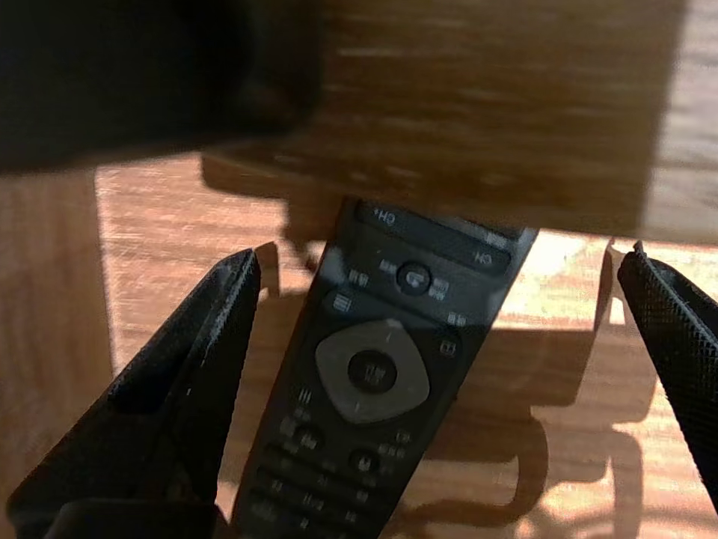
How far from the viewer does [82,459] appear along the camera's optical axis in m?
0.064

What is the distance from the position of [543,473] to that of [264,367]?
0.314ft

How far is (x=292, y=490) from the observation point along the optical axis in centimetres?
13.0

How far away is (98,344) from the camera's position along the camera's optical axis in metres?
0.160

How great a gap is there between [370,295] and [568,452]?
0.087 meters

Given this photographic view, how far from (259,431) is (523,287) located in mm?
84

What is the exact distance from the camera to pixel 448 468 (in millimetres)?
156

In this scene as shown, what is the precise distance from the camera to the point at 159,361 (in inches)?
3.09

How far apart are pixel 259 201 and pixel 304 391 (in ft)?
0.190

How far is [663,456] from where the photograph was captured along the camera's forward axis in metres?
0.142

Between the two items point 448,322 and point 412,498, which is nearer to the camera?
point 448,322

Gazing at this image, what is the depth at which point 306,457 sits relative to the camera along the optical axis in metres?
0.128

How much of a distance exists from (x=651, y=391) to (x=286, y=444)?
10.8 centimetres

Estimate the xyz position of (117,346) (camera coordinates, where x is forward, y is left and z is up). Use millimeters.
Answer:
(168, 82, -26)

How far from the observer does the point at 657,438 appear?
0.464 ft

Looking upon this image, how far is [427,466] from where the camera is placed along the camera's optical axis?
6.19 inches

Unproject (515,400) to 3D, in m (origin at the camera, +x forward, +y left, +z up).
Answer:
(0.146, -0.049, -0.040)

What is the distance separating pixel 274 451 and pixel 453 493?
66 mm

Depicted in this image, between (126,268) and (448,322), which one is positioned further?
(126,268)

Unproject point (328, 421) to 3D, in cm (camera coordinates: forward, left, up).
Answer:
(12.5, 0.8, -3.9)
